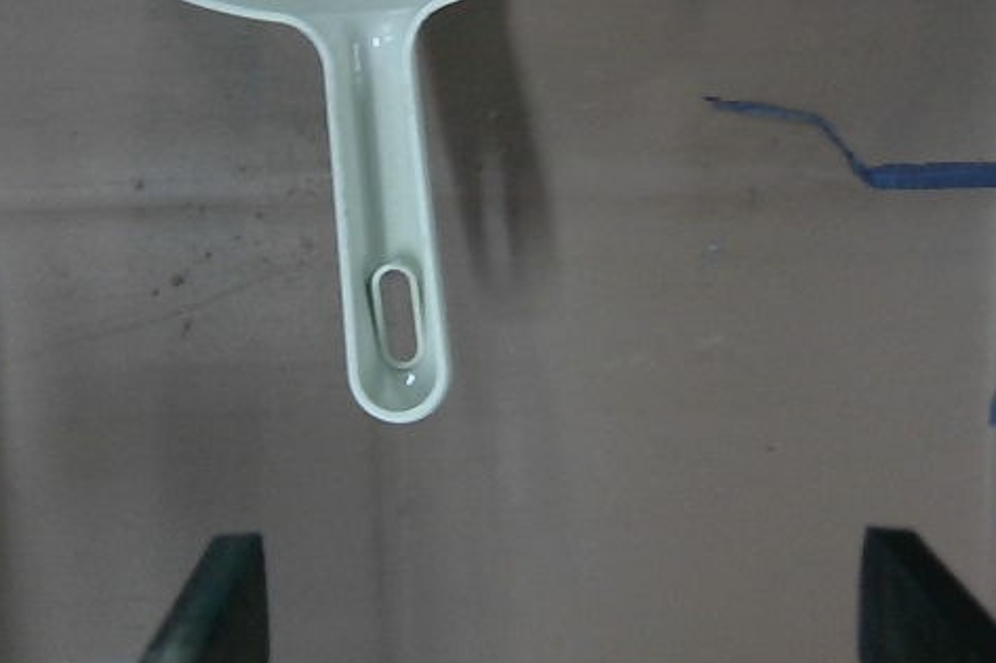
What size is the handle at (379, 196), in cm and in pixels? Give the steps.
Real span ≈ 13.1 cm
Opposite edges: (364, 15), (399, 421)
Apparent span = √((399 − 364)² + (421 − 15)²) = 408 px
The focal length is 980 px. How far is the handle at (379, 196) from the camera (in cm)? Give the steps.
Depth = focal length × real span / apparent span = 980 × 13.1 / 408 = 31.5 cm
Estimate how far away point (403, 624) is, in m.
0.406
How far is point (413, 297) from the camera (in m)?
0.315
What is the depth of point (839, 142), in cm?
38.2
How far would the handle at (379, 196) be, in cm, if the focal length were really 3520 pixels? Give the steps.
Depth = focal length × real span / apparent span = 3520 × 13.1 / 408 = 113.0 cm
